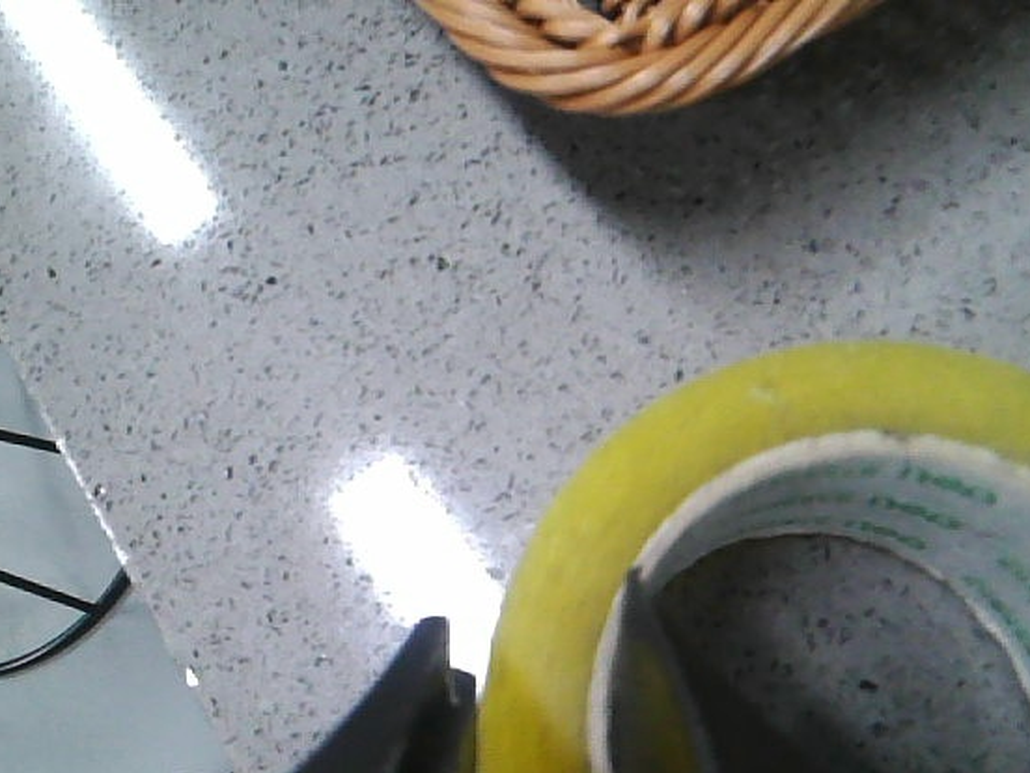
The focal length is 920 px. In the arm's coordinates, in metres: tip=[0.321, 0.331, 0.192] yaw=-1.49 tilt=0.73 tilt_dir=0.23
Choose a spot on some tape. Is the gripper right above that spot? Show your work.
Tape: pixel (961, 462)
Going straight down, the gripper lands at: (549, 679)
Gap right in the image ≈ 0.055 m
Gap up in the image ≈ 0.026 m
Image right, in the arm's axes = (cos(yaw), sin(yaw)) = (cos(-1.49), sin(-1.49)) = (0.081, -0.997)
Image up, in the arm's axes = (-sin(yaw), cos(yaw)) = (0.997, 0.081)
Move = gap right · image right + gap up · image up = 0.055 · (0.081, -0.997) + 0.026 · (0.997, 0.081) = (0.030, -0.053) m
Goal = tip + move = (0.321, 0.331) + (0.030, -0.053) = (0.351, 0.278) m
Length of the move = √(0.030² + (-0.053)²) = 0.061 m
Lined up (within 0.02 m)? 0.061 ≥ 0.02, so no
